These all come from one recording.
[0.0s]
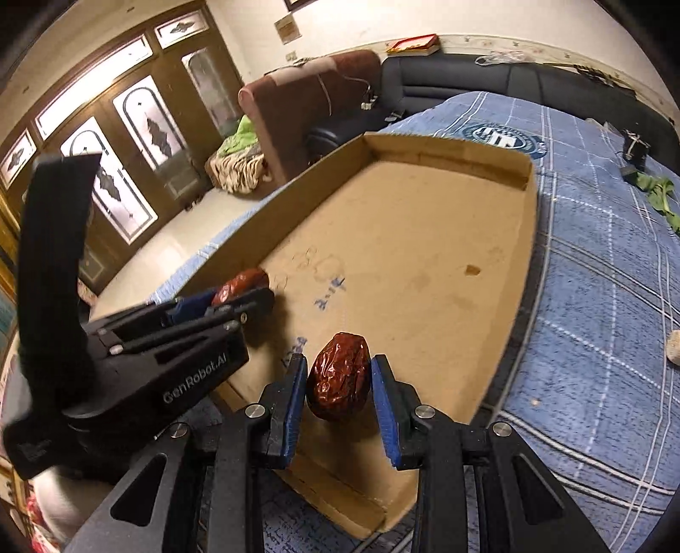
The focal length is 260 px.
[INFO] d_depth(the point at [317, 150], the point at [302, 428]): 119.7 cm.
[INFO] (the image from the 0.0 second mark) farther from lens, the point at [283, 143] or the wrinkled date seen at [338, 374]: The point at [283, 143].
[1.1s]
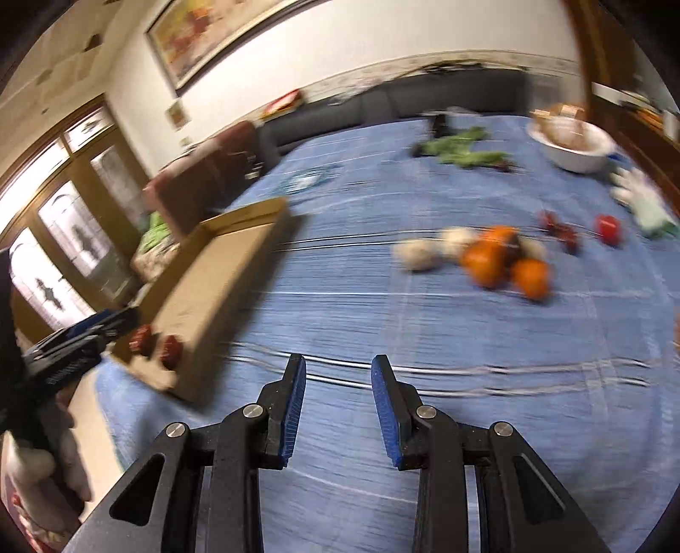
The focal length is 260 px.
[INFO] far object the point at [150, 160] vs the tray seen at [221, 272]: The point at [150, 160].
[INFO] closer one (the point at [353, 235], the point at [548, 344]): The point at [548, 344].
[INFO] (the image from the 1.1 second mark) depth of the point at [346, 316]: 22.0 cm.
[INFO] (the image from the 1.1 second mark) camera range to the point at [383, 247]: 26.5 cm.
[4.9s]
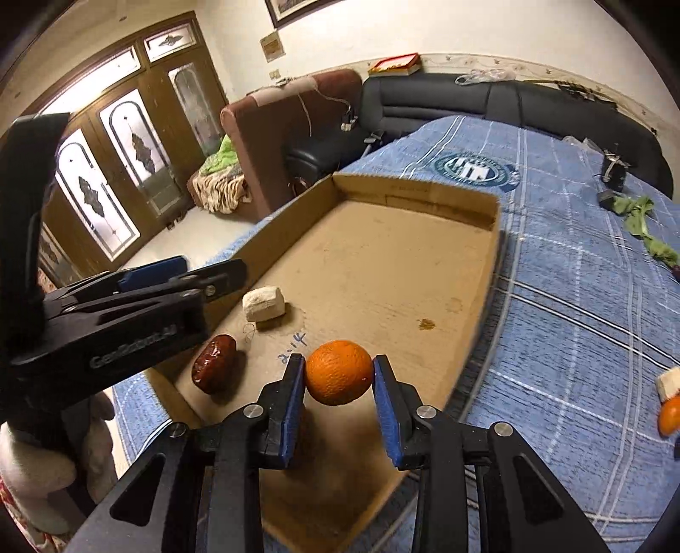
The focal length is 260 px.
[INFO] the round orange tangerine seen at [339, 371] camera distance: 10.4 cm.
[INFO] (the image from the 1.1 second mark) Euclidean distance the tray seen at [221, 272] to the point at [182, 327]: 9.8 cm.
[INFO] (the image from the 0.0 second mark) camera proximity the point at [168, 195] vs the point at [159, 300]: The point at [159, 300].
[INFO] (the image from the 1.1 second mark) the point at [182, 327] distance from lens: 29.0 cm.
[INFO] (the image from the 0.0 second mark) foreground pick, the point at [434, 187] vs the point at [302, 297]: The point at [302, 297].
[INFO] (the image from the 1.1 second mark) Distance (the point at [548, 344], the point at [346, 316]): 16.3 cm.
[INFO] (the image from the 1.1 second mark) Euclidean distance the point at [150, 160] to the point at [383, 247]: 375.8 cm.
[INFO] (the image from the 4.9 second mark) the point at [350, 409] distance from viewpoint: 15.3 cm.
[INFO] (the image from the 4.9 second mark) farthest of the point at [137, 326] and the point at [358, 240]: The point at [358, 240].
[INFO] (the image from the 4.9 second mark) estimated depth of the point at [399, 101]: 115.7 cm.
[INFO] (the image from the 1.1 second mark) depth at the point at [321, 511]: 11.7 cm.
